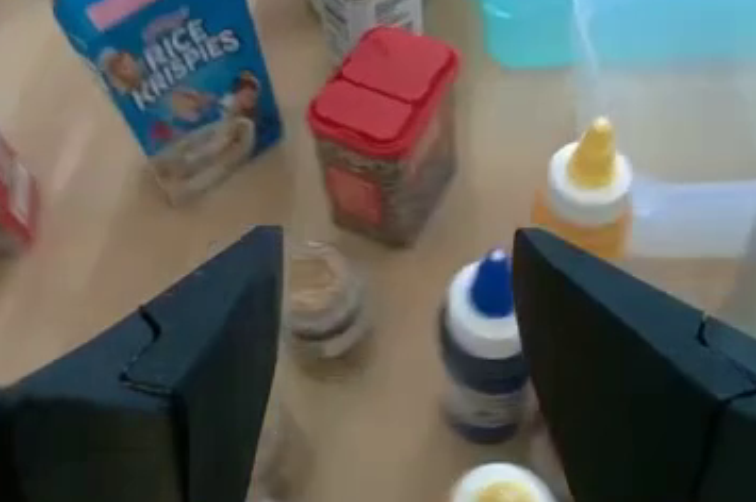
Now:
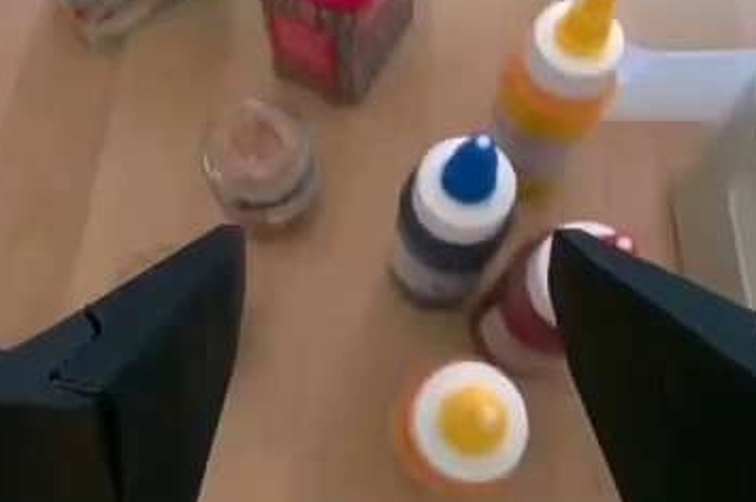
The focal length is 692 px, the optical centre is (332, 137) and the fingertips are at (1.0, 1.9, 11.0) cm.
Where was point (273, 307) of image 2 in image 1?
[330, 442]
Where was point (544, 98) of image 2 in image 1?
[565, 227]
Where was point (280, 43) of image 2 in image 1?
[335, 193]
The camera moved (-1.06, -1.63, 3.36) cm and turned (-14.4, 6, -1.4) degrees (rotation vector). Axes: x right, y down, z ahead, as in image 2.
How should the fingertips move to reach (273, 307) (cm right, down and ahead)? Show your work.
Same point in image 1: (330, 442)
Lens distortion: small
With the camera's turn undone = (330, 442) rotated by (14.4, -6, 1.4) degrees = (255, 251)
Disparity in y = 251 - 307 = -56 px
Pixels from centre = 251 - 137 = 114 px
Depth = (focal length * move down - pixels from centre * move ahead) / disparity = (692 * (-1.63) - 114 * 3.36) / (-56) = (-1127.96 - 383.04) / (-56) = -1511 / (-56) = 27.0 cm
Right of the camera = (x - centre x) * depth / focal length = (273 - 332) * 27.0 / 692 = -2.3 cm
Down from the camera = (y - centre y) * depth / focal length = (307 - 137) * 27.0 / 692 = 6.6 cm
Offset = (right, down, depth) - fingertips = (-2.3, 6.6, 27.0) - (1.0, 1.9, 11.0) = (-3.3, 4.7, 16.0) cm
Would the fingertips close on that exact spot? no
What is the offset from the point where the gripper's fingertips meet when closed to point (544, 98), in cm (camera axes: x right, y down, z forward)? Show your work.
Same point in image 1: (565, 227)
Lens distortion: small
With the camera's turn undone = (565, 227) rotated by (14.4, -6, 1.4) degrees = (486, 57)
Disparity in x = 486 - 544 = -58 px
Pixels from centre = 486 - 332 = 154 px
Depth = (focal length * move right - pixels from centre * move ahead) / disparity = (692 * (-1.06) - 154 * 3.36) / (-58) = (-733.52 - 517.44) / (-58) = -1250.96 / (-58) = 21.6 cm
Right of the camera = (x - centre x) * depth / focal length = (544 - 332) * 21.6 / 692 = 6.6 cm
Down from the camera = (y - centre y) * depth / focal length = (98 - 137) * 21.6 / 692 = -1.2 cm
Offset = (right, down, depth) - fingertips = (6.6, -1.2, 21.6) - (1.0, 1.9, 11.0) = (5.6, -3.1, 10.6) cm
Would the fingertips close on that exact spot? no
